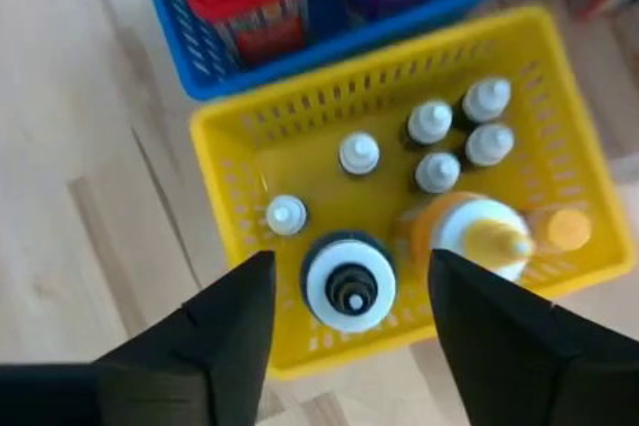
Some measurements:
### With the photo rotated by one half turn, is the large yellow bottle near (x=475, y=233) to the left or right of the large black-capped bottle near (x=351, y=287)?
left

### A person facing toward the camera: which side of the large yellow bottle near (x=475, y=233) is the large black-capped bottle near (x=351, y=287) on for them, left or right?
right

